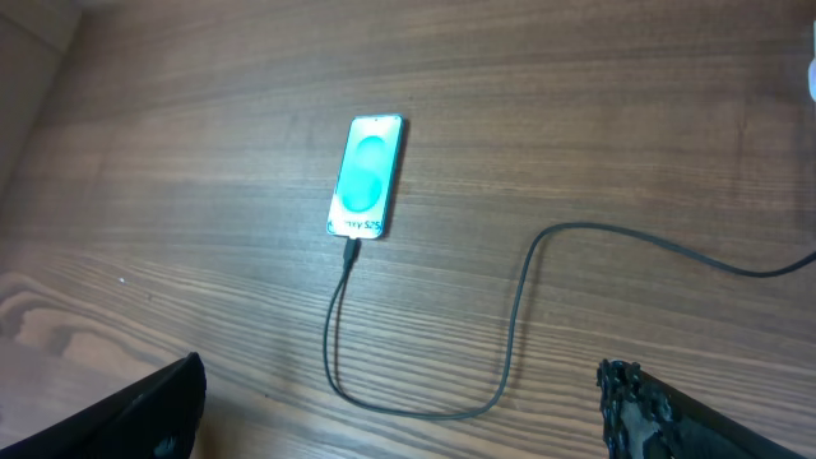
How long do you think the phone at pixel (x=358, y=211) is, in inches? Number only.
5.8
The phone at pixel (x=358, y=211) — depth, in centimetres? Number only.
45.5
